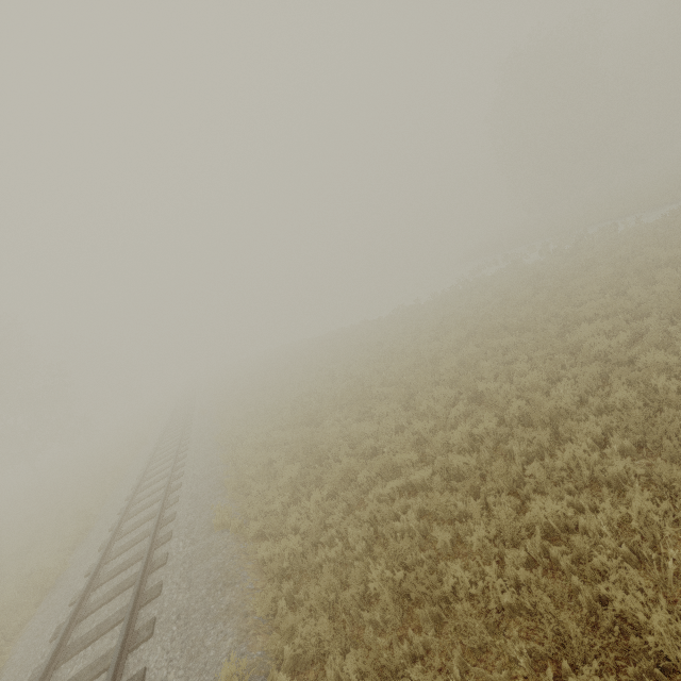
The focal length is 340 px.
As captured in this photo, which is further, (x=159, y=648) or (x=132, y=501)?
(x=132, y=501)

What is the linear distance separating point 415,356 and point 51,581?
14.7 metres

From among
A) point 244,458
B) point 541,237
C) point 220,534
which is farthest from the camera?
point 541,237

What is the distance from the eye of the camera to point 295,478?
9.63 meters

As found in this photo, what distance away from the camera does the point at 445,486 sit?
695 cm

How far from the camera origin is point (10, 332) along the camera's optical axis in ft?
112

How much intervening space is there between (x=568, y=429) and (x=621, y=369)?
93.8 inches

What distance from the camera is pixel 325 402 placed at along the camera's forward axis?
49.5 feet

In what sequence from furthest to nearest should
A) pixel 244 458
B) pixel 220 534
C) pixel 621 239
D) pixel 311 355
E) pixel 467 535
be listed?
1. pixel 311 355
2. pixel 621 239
3. pixel 244 458
4. pixel 220 534
5. pixel 467 535

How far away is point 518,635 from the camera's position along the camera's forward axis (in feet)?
13.7

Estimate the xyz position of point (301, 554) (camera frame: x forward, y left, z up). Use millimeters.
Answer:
(6859, 782, -4319)

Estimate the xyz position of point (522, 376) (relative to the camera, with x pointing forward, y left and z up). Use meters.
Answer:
(9.46, -5.07, -0.99)

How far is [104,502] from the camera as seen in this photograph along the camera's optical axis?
1712 cm

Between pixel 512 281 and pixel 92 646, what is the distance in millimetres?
21643

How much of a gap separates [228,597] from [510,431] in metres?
6.62

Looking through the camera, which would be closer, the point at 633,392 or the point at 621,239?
the point at 633,392

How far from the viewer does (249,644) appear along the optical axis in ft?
17.3

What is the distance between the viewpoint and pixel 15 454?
112 feet

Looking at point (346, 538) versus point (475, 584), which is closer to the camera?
point (475, 584)
